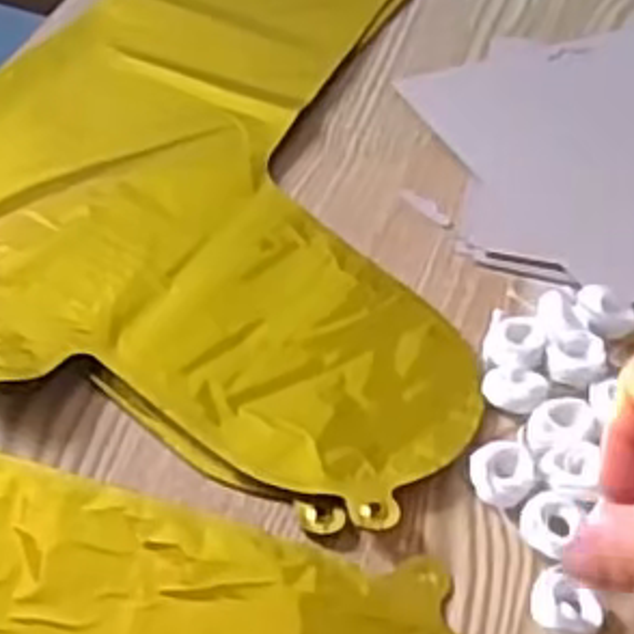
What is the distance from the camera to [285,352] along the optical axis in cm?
43.9

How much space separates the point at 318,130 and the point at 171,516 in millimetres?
224

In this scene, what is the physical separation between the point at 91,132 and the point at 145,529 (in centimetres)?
20.5

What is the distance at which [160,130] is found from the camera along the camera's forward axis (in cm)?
52.2

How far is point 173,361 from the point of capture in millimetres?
423

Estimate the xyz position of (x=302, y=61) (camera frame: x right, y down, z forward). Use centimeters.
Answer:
(-0.7, -12.4, 57.8)

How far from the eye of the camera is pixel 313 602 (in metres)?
0.370

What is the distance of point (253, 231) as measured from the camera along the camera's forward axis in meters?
0.481

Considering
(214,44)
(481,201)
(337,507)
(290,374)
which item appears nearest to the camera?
(337,507)

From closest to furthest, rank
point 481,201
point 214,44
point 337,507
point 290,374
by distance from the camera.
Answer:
1. point 337,507
2. point 290,374
3. point 481,201
4. point 214,44

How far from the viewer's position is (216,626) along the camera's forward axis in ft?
1.183

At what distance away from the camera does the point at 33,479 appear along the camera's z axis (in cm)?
38.5

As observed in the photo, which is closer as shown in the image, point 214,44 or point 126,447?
point 126,447

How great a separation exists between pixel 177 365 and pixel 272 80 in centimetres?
19.0

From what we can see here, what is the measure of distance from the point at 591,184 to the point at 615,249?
1.76 inches

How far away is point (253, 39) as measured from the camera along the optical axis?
22.95 inches

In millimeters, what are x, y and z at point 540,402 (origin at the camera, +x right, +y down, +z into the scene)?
(77, 29, 432)

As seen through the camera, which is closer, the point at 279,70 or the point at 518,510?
the point at 518,510

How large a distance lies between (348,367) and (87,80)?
200 millimetres

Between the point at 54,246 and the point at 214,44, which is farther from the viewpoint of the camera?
the point at 214,44

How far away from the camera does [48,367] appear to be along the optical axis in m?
0.411

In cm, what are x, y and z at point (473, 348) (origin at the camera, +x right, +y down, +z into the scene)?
(5.7, 1.1, 45.5)

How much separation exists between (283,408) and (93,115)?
182mm
